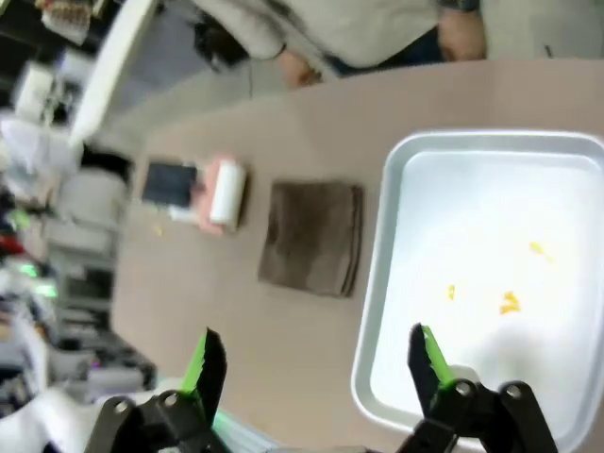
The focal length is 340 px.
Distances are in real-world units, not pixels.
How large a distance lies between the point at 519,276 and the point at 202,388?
35.0cm

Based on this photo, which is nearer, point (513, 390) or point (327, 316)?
point (513, 390)

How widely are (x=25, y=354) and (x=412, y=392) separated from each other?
288.3 cm

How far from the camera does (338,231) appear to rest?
46.2 centimetres

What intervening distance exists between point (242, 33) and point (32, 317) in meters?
2.398

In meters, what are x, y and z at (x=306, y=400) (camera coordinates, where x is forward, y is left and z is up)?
(0.459, -0.006, -0.241)

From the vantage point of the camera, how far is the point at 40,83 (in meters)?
3.216

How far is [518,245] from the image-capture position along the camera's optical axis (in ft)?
1.089

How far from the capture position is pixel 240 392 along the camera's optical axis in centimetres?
53.5

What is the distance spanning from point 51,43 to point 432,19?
5.299 m

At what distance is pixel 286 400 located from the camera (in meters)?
0.479

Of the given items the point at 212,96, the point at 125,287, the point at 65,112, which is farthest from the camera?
the point at 65,112

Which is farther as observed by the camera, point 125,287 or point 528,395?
point 125,287

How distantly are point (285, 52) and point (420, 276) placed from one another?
0.537 metres

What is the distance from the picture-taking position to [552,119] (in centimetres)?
32.0

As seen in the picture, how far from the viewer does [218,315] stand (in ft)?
1.954

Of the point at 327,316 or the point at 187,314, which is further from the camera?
the point at 187,314

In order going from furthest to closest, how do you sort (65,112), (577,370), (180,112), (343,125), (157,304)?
(65,112) > (180,112) > (157,304) > (343,125) > (577,370)

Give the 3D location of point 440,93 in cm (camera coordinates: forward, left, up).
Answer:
(41.6, -18.7, 18.9)

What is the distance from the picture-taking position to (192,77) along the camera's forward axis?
2391mm

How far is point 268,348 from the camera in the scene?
20.29 inches

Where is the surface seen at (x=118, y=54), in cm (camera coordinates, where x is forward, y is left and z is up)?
(140.4, 92.9, 90.7)

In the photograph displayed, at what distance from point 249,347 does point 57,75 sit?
188.40 inches
